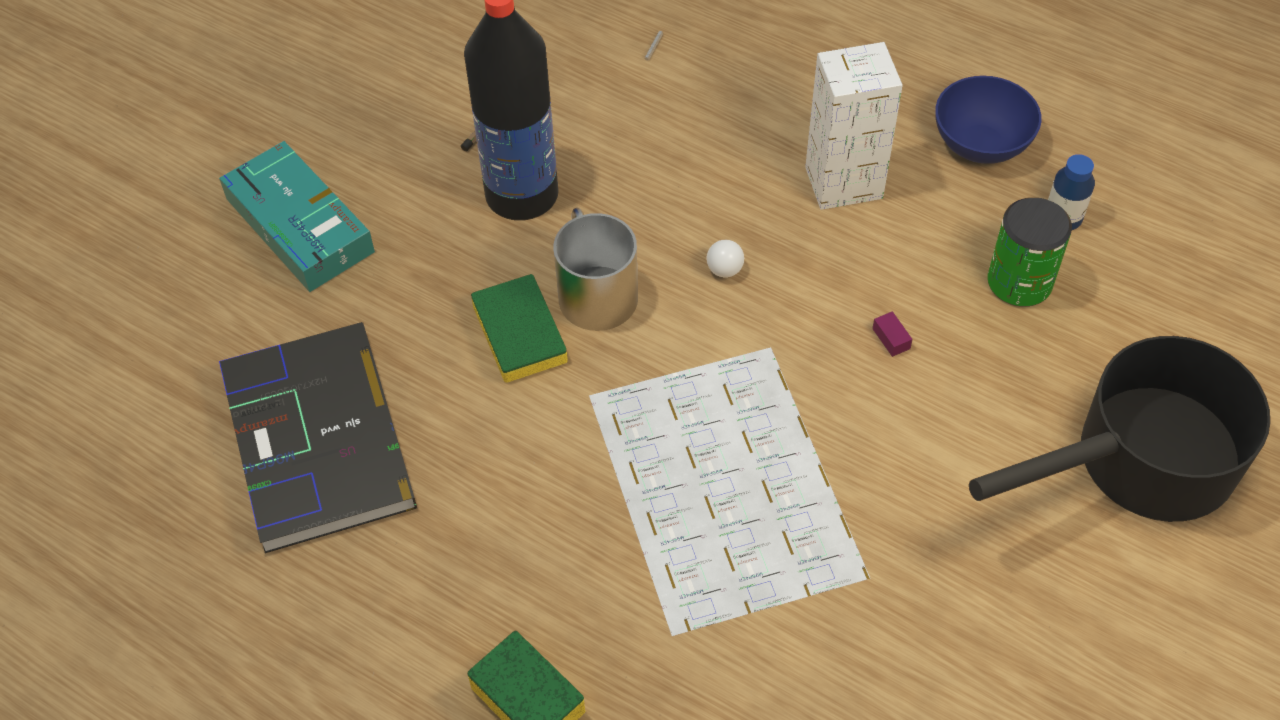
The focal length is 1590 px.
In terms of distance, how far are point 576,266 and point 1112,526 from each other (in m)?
0.649

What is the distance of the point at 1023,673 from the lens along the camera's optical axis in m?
1.542

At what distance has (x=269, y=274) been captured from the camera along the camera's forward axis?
72.07 inches

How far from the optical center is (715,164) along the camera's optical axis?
1.914 metres

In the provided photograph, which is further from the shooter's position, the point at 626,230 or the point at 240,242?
the point at 240,242

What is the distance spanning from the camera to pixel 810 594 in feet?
5.225

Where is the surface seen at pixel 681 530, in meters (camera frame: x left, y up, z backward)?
(-0.043, -0.176, -1.635)

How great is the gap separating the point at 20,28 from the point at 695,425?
1061 mm

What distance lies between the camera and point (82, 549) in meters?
1.634

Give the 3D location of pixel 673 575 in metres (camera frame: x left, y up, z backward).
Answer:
(-0.034, -0.218, -1.607)

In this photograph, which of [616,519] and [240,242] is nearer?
[616,519]

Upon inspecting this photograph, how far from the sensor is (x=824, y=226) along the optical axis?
6.095 feet

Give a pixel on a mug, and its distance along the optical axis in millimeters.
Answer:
(594,257), 1810 millimeters

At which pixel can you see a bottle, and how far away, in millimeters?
(1074, 188), 1793 millimeters

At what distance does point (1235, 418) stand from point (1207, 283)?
0.202 metres

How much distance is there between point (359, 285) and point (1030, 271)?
0.753 m

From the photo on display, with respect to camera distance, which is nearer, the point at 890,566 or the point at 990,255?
the point at 890,566

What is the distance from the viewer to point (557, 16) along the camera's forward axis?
2061 millimetres

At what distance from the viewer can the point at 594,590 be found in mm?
1599
